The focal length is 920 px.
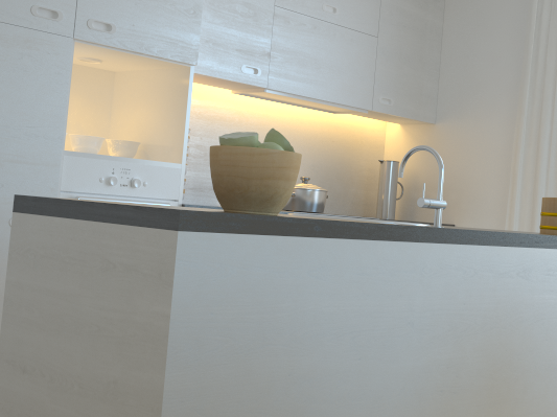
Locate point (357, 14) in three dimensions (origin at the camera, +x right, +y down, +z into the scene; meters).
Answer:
(0.43, -1.07, 5.01)

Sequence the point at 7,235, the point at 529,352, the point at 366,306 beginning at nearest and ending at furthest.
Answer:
1. the point at 366,306
2. the point at 529,352
3. the point at 7,235

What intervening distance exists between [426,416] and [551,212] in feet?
4.37

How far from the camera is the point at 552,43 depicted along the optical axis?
492cm

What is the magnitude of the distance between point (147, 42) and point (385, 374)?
6.98 feet

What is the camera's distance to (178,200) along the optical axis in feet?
13.2

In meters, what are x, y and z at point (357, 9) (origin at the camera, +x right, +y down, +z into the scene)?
(0.43, -1.09, 5.01)

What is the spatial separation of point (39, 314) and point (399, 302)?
0.81m

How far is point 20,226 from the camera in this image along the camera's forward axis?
7.03 ft

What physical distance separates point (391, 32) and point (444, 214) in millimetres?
1128

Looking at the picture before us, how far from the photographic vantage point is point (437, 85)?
5.55 meters

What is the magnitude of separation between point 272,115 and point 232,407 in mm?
3414

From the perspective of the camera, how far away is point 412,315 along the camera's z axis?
7.36ft

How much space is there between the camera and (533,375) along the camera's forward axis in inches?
105

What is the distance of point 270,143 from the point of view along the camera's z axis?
2.04 metres

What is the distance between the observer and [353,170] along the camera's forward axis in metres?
5.64

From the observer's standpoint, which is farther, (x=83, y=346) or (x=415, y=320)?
(x=415, y=320)

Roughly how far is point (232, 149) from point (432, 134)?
3733 millimetres

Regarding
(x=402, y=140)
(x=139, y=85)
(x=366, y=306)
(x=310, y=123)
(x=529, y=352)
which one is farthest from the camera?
(x=402, y=140)

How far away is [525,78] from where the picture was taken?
5.03m

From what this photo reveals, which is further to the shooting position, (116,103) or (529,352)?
(116,103)

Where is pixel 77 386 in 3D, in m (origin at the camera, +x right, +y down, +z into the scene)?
(-0.40, 0.36, 1.94)

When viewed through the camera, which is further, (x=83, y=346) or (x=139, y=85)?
(x=139, y=85)
